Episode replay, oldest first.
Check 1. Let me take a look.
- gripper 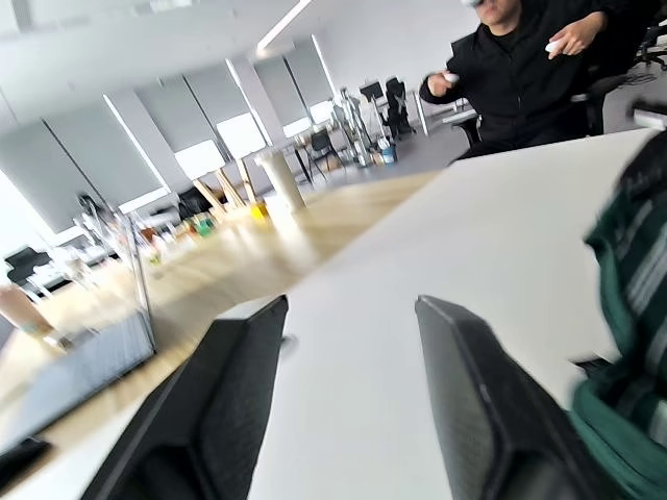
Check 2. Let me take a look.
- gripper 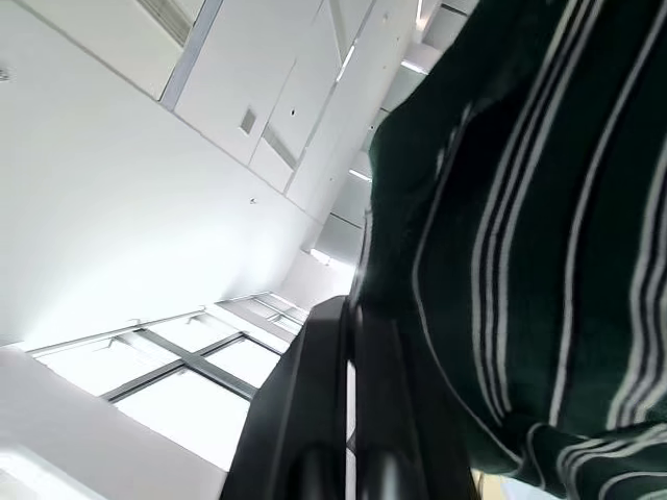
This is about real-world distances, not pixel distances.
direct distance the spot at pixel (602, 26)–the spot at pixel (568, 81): 2.0 centimetres.
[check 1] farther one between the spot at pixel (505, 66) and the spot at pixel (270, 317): The spot at pixel (505, 66).
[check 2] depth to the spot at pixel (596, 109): 10.7 centimetres.
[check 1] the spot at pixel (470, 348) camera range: 6.7 centimetres.
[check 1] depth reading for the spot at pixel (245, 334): 7.3 centimetres.
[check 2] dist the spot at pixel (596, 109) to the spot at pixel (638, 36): 2.5 centimetres.
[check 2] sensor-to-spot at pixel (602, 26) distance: 10.2 centimetres.
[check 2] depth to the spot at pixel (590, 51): 10.3 centimetres.
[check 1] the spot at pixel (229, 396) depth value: 6.4 centimetres.
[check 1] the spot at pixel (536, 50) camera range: 120.0 centimetres.
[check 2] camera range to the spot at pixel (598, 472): 11.2 centimetres.
